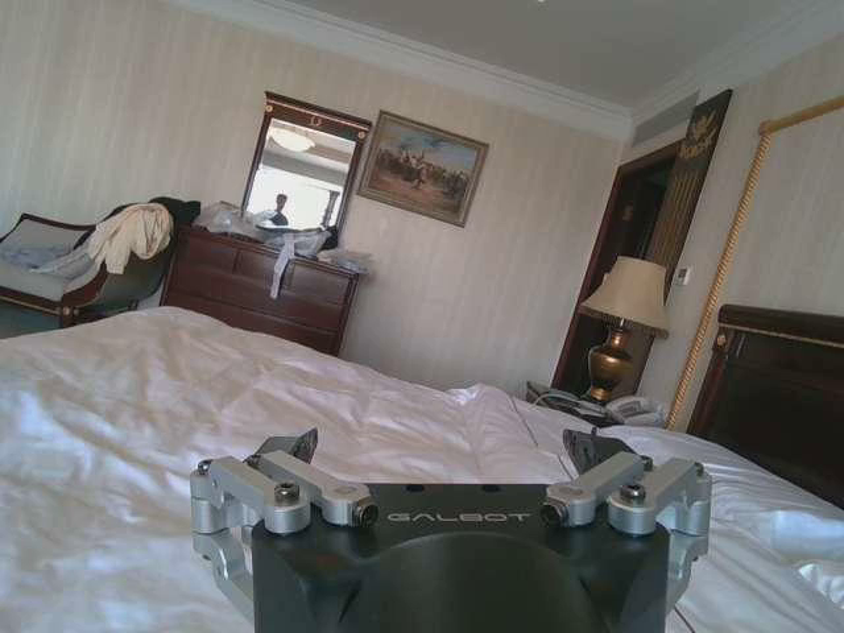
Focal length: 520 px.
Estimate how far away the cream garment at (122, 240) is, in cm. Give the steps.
Real size ≈ 48.8 cm
Edge pixels: (92, 258), (169, 215)
Size in the image = √((169 − 92)² + (258 − 215)²) = 88 px
Depth = focal length × real size / size in the image = 520 × 48.8 / 88 = 288.4 cm
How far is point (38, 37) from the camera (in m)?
3.506
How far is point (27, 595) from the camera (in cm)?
46.7
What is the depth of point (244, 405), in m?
1.090
